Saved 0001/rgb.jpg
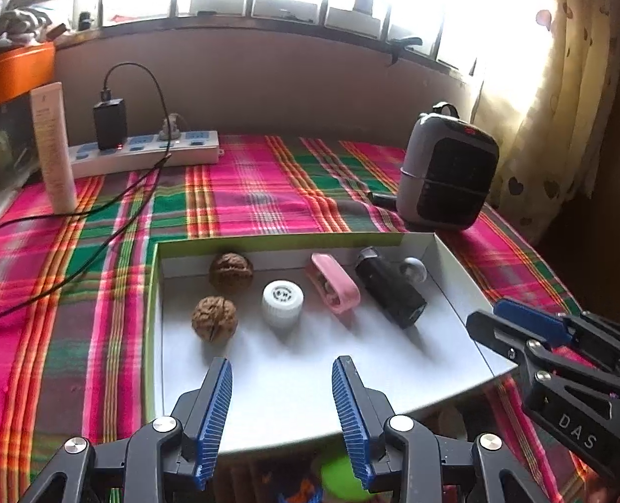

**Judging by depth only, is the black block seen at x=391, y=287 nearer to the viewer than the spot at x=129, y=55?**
Yes.

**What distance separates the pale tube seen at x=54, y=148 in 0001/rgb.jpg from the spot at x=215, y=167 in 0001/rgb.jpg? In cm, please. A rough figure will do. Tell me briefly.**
Roughly 21 centimetres.

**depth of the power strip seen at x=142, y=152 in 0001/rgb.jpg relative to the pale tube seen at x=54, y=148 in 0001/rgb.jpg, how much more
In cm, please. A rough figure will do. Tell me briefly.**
I'd say 13 centimetres.

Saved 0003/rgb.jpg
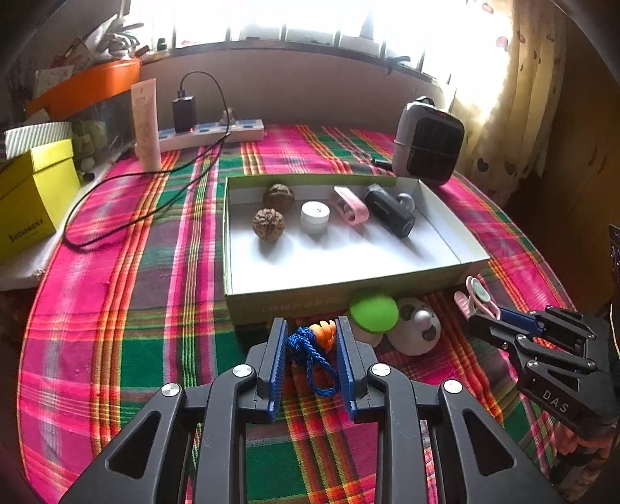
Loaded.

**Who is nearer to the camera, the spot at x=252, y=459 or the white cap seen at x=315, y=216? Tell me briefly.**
Should be the spot at x=252, y=459.

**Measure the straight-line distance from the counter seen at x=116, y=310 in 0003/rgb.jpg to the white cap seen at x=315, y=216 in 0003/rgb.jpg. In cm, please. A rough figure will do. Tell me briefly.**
About 20 centimetres apart.

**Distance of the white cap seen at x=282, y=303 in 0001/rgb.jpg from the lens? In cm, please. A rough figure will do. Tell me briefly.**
20 centimetres from the camera.

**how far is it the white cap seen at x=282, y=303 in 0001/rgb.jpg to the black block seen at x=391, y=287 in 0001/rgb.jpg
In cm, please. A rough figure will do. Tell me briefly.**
They're about 8 centimetres apart.

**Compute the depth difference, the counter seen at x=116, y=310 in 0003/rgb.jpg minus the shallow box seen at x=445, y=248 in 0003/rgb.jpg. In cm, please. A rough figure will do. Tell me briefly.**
Estimated -10 centimetres.

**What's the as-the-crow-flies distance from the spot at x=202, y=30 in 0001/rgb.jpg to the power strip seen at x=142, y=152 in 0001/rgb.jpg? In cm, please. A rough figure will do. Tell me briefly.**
29 centimetres or so.

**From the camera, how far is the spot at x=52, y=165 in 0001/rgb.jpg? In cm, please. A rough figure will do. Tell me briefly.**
Estimated at 22 centimetres.

